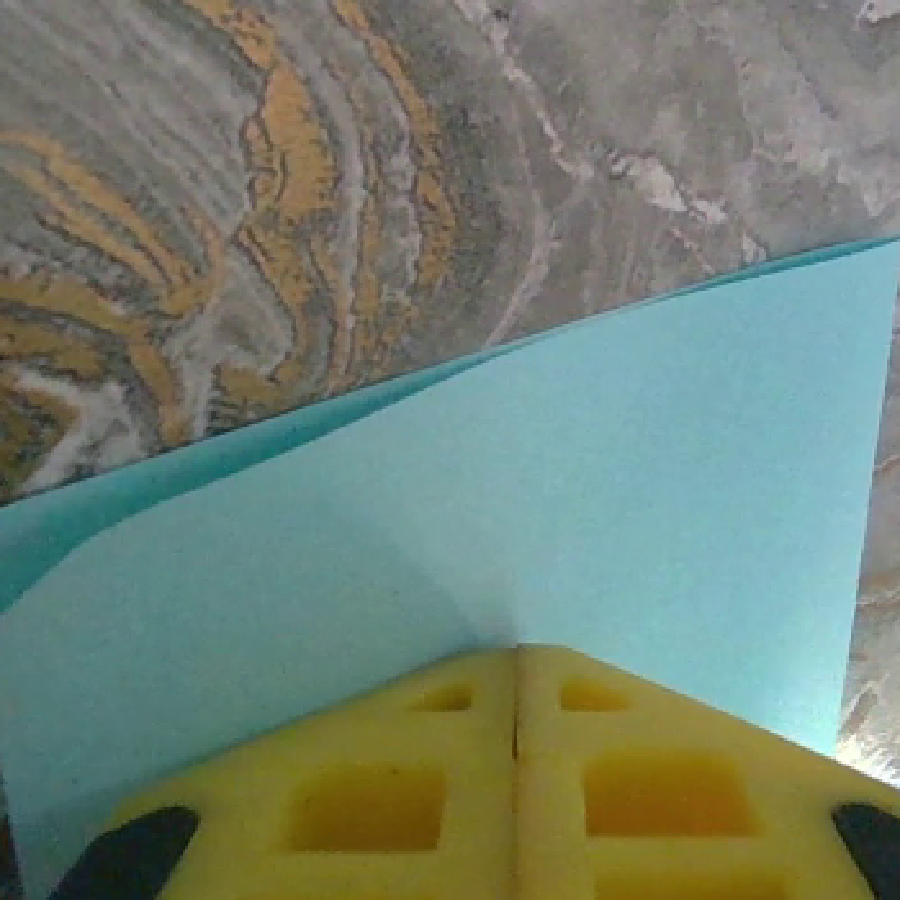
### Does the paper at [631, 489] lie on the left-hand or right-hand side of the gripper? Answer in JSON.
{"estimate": "right"}

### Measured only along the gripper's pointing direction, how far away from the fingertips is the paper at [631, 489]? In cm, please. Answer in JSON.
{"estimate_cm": 1.2}

